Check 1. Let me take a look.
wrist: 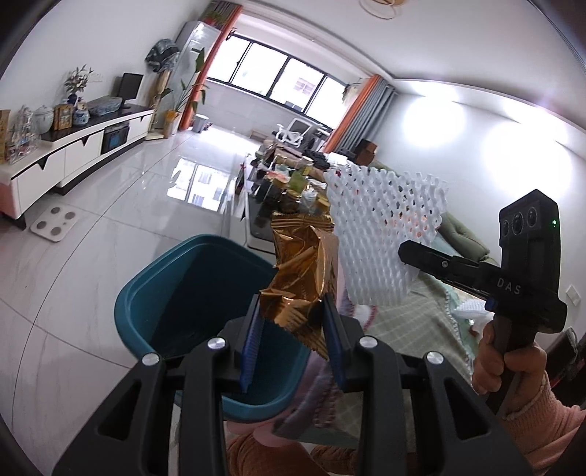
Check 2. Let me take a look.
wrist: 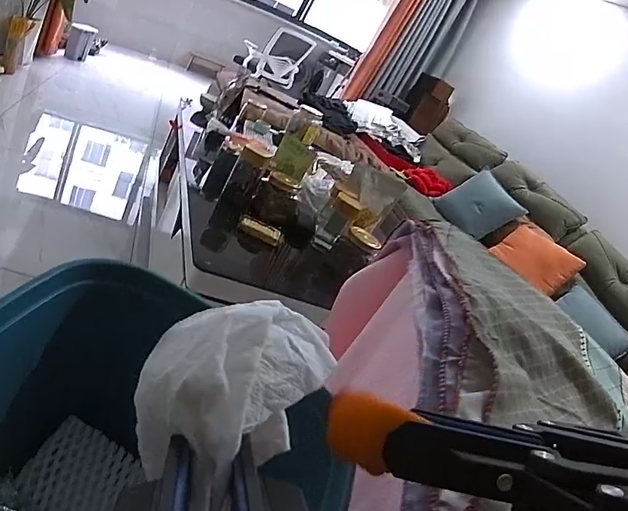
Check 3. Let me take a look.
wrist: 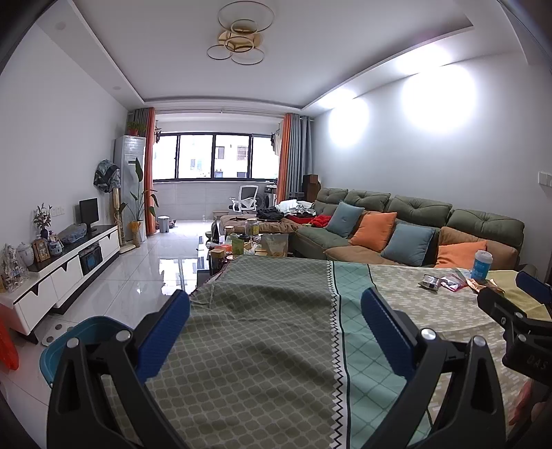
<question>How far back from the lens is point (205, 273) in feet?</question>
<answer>Roughly 4.1 feet.</answer>
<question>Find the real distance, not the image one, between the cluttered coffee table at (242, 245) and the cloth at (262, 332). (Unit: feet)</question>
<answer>Roughly 3.4 feet.</answer>
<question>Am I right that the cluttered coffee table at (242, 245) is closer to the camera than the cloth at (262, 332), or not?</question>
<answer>No.</answer>
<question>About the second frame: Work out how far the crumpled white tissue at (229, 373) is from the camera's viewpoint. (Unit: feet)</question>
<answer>Roughly 0.4 feet.</answer>
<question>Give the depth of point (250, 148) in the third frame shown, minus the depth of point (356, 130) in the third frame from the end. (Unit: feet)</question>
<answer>4.3 feet.</answer>
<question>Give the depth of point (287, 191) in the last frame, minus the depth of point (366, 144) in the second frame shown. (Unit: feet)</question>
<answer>3.4 feet.</answer>
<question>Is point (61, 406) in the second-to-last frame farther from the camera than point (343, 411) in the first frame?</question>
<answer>Yes.</answer>
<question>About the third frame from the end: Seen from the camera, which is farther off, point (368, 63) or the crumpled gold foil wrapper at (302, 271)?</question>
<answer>Point (368, 63).</answer>
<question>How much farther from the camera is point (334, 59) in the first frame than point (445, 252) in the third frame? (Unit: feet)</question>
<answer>6.3 feet.</answer>
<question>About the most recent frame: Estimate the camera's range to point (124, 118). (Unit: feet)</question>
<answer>Roughly 8.4 feet.</answer>
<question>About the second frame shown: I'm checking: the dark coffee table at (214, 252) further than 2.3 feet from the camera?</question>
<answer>Yes.</answer>
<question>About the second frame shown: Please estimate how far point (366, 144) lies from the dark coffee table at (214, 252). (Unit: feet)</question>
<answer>Roughly 6.9 feet.</answer>
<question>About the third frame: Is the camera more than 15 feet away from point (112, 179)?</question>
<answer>No.</answer>
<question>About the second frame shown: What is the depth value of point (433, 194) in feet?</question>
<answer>Roughly 8.7 feet.</answer>
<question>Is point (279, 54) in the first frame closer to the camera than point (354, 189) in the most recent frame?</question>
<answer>No.</answer>
